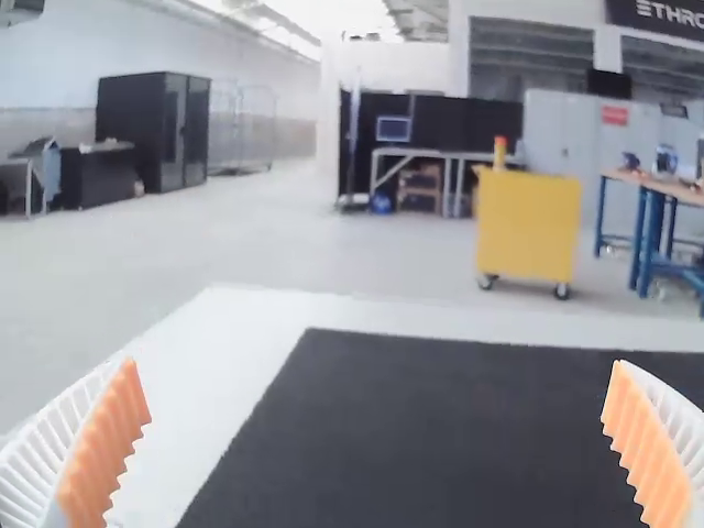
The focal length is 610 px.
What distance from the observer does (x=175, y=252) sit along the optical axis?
13.476 ft

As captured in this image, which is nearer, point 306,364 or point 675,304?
point 306,364

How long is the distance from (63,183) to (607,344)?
5.95m

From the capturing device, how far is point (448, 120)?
6315 mm

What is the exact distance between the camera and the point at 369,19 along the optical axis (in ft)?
25.66

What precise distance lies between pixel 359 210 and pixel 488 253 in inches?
102.87

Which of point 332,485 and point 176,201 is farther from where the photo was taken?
point 176,201

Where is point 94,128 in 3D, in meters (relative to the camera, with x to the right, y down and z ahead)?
(-3.121, -1.605, 5.781)

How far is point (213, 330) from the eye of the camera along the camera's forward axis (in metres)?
0.88

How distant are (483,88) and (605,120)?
61.54 inches

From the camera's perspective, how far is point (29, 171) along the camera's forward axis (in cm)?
498.2

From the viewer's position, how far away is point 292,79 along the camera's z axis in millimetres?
8651

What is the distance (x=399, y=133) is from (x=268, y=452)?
6062 mm

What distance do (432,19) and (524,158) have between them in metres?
2.77

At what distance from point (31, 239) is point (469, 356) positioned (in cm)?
472.9

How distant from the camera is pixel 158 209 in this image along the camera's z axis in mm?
5653

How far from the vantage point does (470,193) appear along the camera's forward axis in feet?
19.63

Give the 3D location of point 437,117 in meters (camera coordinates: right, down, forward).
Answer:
(0.620, -1.693, 6.326)

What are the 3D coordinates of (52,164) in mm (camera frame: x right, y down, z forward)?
(-3338, -1127, 5250)

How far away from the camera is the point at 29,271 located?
348.2 cm

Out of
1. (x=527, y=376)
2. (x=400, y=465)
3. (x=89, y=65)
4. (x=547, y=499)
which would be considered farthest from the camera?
(x=89, y=65)

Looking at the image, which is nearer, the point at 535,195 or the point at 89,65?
the point at 535,195

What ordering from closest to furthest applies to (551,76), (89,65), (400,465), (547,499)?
(547,499) → (400,465) → (89,65) → (551,76)
